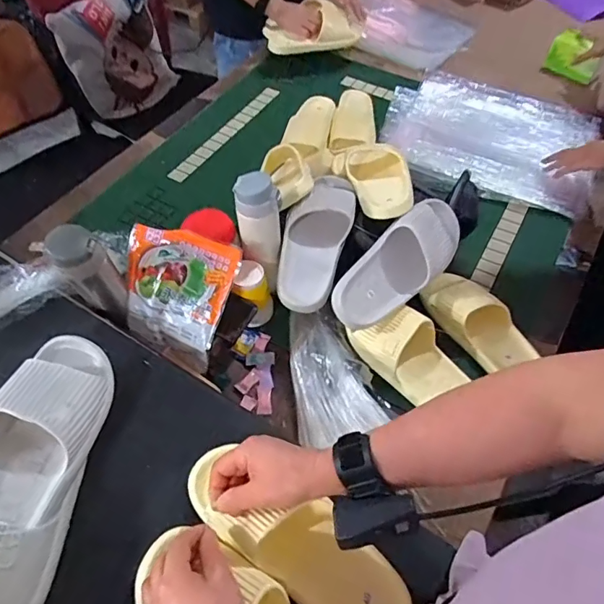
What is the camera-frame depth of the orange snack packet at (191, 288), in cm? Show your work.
Edge pixels: (186, 230), (186, 347)
Real span across the view ≈ 17.8 cm
Span in pixels = 347 − 230 = 117 px
Focal length ≈ 480 px
Depth = focal length × real span ÷ span in pixels = 480 × 17.8 ÷ 117 = 73.0 cm
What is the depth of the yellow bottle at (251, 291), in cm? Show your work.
Edge pixels: (242, 260), (264, 324)
Real span across the view ≈ 11.1 cm
Span in pixels = √((264 − 242)² + (324 − 260)²) = 68 px
Depth = focal length × real span ÷ span in pixels = 480 × 11.1 ÷ 68 = 78.4 cm
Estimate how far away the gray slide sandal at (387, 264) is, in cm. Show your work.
Edge pixels: (337, 317), (455, 215)
Real span across the view ≈ 24.6 cm
Span in pixels = √((455 − 337)² + (317 − 215)²) = 156 px
Depth = focal length × real span ÷ span in pixels = 480 × 24.6 ÷ 156 = 75.7 cm
